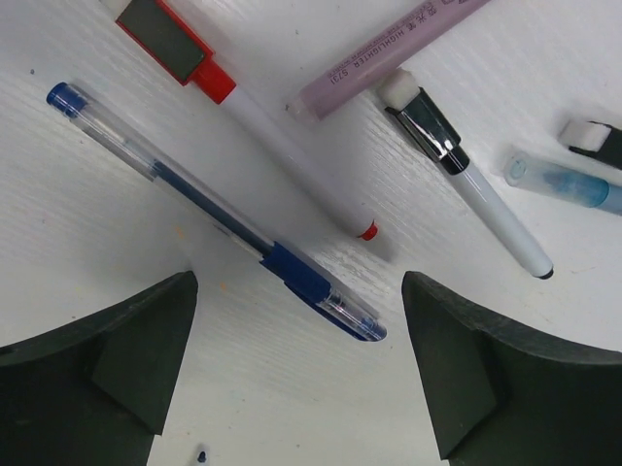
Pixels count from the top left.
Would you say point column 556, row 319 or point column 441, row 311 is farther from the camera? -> point column 556, row 319
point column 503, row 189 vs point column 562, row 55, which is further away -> point column 503, row 189
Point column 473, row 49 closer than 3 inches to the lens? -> no
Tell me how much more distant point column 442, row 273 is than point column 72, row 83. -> 1.9 inches
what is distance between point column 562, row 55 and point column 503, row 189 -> 1.9 inches
